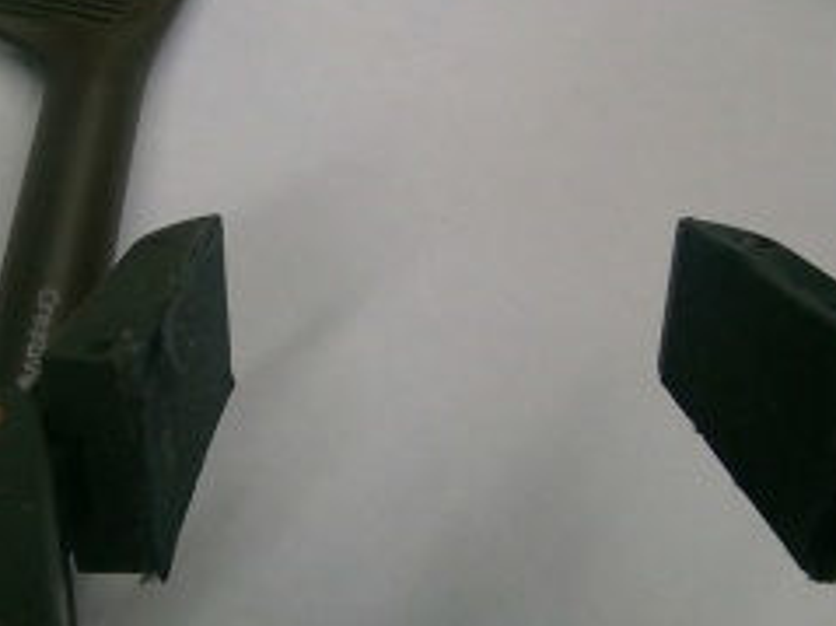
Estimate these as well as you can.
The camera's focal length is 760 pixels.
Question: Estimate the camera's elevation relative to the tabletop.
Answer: about 0.149 metres

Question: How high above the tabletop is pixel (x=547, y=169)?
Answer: about 0.000 metres

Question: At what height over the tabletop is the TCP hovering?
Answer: about 0.056 metres

